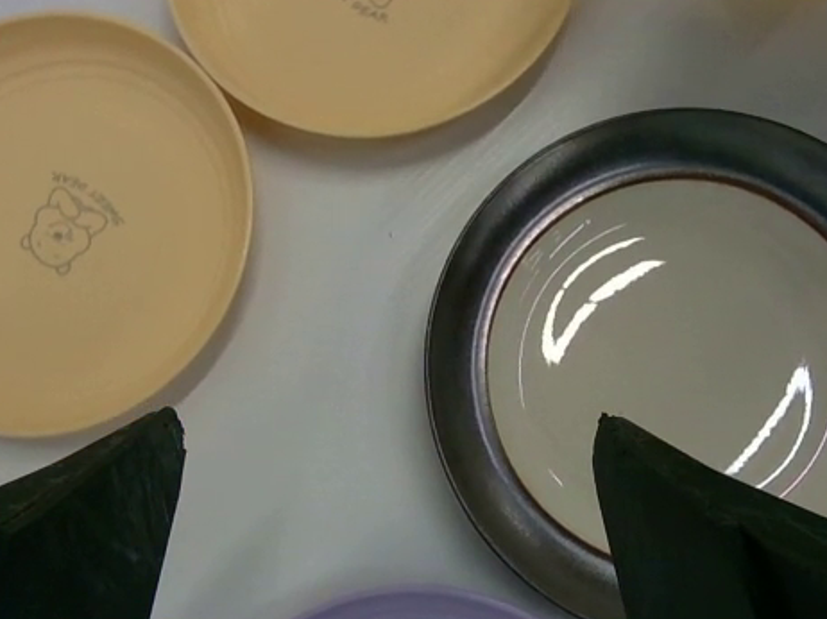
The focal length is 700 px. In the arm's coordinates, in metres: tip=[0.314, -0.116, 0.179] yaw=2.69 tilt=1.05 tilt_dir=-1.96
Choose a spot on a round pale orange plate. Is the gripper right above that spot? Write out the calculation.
Round pale orange plate: pixel (49, 179)
Where the gripper would land: (444, 452)
Gap right in the picture ≈ -0.193 m
Gap up in the picture ≈ 0.134 m
Picture right, in the arm's axes = (cos(yaw), sin(yaw)) = (cos(2.69), sin(2.69)) = (-0.900, 0.436)
Picture up, in the arm's axes = (-sin(yaw), cos(yaw)) = (-0.436, -0.900)
Move = gap right × picture right + gap up × picture up = -0.193 × (-0.900, 0.436) + 0.134 × (-0.436, -0.900) = (0.115, -0.205) m
Target = tip + move = (0.314, -0.116) + (0.115, -0.205) = (0.429, -0.321) m
Distance to move = √(0.115² + (-0.205)²) = 0.235 m
Lined up (within 0.02 m)? 0.235 ≥ 0.02, so no
